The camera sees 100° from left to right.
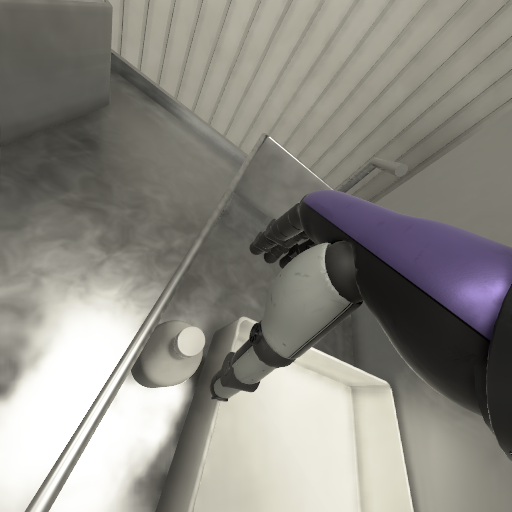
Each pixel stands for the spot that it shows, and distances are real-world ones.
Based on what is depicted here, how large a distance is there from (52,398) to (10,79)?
0.579 metres

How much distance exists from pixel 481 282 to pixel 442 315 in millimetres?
16

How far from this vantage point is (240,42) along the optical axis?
1.528 m

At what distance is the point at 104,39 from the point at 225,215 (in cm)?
52.3

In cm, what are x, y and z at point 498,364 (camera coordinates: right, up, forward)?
(7.0, -3.1, 6.1)

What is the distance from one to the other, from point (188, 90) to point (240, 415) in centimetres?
232.0

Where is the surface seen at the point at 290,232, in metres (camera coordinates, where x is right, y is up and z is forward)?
(0.040, 0.027, 0.248)

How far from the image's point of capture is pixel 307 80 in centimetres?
160.1

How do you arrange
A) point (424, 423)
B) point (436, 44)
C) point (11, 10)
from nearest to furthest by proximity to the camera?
point (11, 10) < point (424, 423) < point (436, 44)

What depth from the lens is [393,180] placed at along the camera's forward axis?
6.468 feet

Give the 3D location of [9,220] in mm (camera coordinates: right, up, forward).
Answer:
(-468, 67, 403)

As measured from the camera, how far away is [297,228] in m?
0.235

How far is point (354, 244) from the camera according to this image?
118 mm

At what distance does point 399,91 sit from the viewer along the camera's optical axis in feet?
4.998

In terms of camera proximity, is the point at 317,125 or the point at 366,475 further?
the point at 317,125

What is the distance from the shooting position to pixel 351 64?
4.863 feet

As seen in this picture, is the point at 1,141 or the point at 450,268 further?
the point at 1,141

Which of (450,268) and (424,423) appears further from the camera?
(424,423)

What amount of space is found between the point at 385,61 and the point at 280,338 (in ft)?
6.783

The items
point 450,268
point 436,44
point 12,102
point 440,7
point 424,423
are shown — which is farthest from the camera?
point 436,44

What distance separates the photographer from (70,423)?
327 mm

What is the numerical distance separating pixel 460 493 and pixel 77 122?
120.5cm

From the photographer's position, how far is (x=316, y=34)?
55.85 inches
